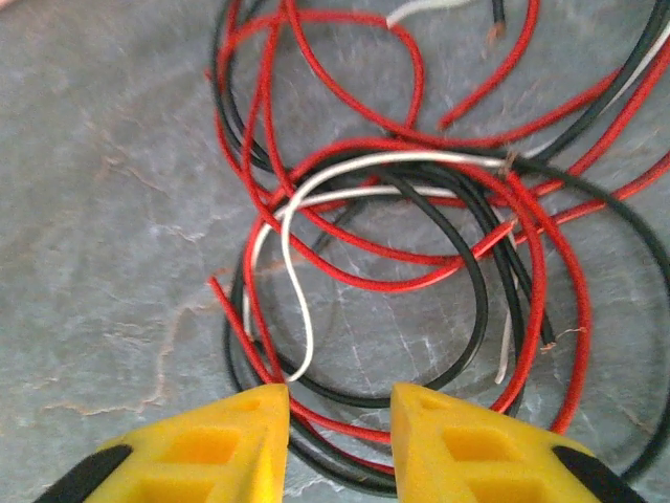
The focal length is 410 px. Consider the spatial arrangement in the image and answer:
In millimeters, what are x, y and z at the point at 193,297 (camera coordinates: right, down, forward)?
(-66, 22, 184)

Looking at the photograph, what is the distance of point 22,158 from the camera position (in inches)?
9.84

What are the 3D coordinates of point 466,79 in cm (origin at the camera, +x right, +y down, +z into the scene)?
(4.3, -5.7, 13.7)

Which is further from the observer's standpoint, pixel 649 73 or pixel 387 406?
pixel 387 406

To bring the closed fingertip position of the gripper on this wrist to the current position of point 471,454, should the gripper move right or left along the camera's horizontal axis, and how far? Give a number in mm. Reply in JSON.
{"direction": "right", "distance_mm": 23}

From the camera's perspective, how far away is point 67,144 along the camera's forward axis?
0.231 meters

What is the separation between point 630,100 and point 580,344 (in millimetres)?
70

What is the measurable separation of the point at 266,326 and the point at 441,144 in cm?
9.6

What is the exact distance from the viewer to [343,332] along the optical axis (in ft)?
0.497

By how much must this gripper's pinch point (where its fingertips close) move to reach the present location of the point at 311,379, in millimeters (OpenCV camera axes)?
(-11, 15, 63)

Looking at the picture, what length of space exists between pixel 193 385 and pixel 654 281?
17.5cm

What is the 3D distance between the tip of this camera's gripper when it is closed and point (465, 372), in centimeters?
5.6

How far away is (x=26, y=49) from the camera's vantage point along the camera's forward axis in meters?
0.255

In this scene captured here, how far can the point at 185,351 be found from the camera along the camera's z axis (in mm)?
184

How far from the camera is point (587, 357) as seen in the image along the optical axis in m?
0.118

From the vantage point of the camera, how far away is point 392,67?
0.490ft

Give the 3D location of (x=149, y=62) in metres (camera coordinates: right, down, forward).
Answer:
(-0.096, -0.094, 0.206)

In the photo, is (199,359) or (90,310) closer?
(199,359)

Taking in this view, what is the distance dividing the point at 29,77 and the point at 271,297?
22.4 centimetres

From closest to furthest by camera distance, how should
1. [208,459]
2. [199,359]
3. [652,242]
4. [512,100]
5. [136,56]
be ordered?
[208,459]
[652,242]
[512,100]
[199,359]
[136,56]

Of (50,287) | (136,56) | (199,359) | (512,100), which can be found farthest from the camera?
(50,287)

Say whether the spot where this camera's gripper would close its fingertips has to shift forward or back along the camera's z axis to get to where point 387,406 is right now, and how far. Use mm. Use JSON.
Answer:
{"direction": "forward", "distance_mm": 46}

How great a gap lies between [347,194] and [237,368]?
88mm

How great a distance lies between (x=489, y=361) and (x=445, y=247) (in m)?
0.039

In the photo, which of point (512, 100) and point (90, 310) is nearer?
point (512, 100)

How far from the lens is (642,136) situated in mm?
115

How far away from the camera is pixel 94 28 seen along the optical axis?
0.744ft
